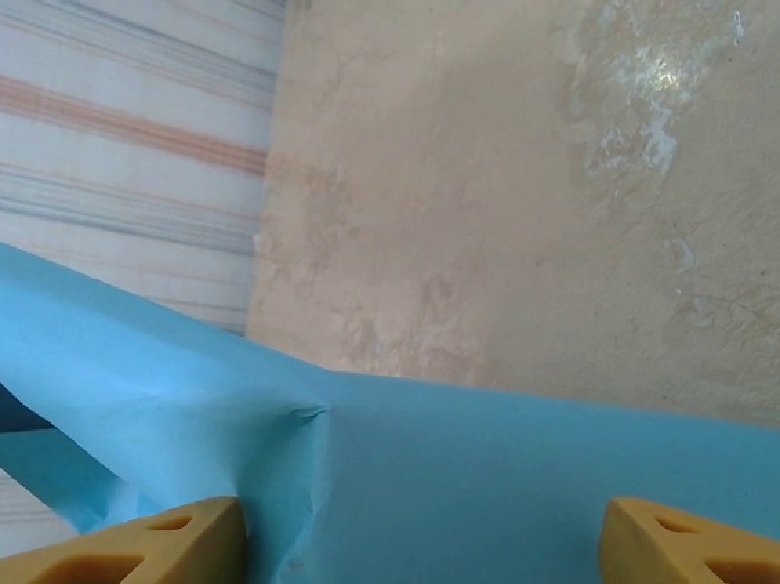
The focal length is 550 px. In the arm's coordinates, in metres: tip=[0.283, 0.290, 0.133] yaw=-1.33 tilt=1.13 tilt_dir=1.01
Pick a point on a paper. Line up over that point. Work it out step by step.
Paper: at (423, 517)
Spot straight below the gripper: (425, 524)
Gap right in the image ~ 0.005 m
Gap up in the image ~ 0.002 m
Image right, in the arm's axes = (cos(yaw), sin(yaw)) = (cos(-1.33), sin(-1.33)) = (0.238, -0.971)
Image up, in the arm's axes = (-sin(yaw), cos(yaw)) = (0.971, 0.238)
Move = gap right * image right + gap up * image up = 0.005 * (0.238, -0.971) + 0.002 * (0.971, 0.238) = (0.003, -0.004) m
New position = tip + move = (0.283, 0.290) + (0.003, -0.004) = (0.286, 0.286) m
Distance to move = sqrt(0.003**2 + (-0.004)**2) = 0.005 m
Lined up before the move (within 0.02 m)? 0.005 < 0.02, so yes
